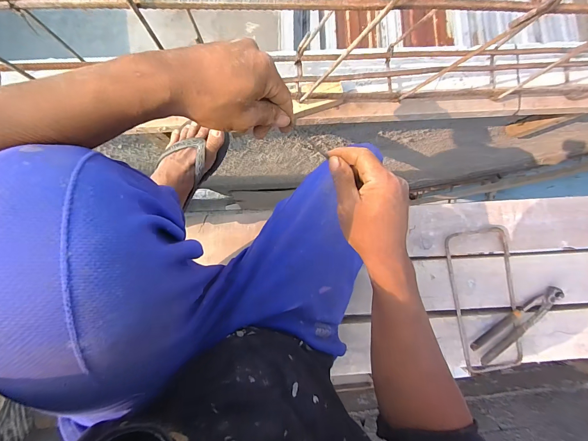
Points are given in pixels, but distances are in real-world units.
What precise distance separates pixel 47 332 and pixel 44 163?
0.292ft

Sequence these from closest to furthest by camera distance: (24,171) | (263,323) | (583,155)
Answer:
1. (24,171)
2. (263,323)
3. (583,155)

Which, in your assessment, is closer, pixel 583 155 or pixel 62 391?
pixel 62 391

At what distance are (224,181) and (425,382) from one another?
188.7cm

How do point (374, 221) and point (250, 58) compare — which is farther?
point (374, 221)

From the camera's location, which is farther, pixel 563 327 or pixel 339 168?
pixel 563 327

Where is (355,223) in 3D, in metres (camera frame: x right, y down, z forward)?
(0.065, 0.003, 0.313)

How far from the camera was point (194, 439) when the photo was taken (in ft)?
0.795

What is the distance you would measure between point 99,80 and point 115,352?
0.581 feet

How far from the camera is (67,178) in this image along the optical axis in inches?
6.16

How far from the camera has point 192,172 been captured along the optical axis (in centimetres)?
54.3

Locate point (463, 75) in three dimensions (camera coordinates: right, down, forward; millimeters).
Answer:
(370, -317, 649)

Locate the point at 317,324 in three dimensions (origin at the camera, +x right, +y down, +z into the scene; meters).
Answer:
(0.039, 0.172, 0.492)

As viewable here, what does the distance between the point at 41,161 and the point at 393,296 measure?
0.309 m

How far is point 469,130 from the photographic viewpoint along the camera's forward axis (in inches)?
77.26

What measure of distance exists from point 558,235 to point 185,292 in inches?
30.23

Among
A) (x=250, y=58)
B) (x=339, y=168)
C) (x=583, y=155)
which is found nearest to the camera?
(x=250, y=58)

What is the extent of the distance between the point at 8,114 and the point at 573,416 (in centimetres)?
210.5

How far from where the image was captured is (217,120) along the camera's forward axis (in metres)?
0.258

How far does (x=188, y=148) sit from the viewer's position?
55.3 centimetres

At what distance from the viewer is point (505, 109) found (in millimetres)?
657

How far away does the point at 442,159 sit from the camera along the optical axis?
228.4cm

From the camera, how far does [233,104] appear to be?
0.252 m
